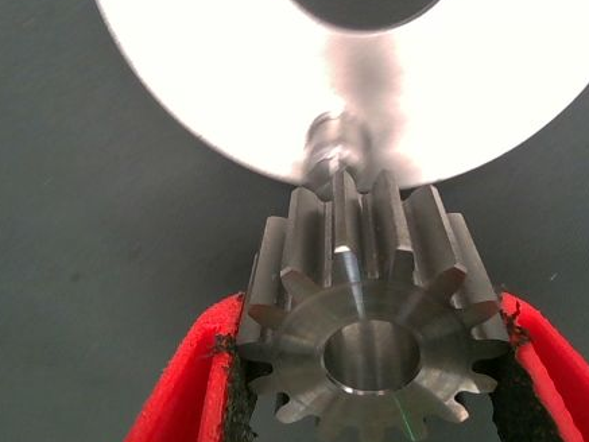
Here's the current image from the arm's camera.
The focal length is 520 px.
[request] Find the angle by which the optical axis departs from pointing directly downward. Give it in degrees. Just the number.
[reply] 28
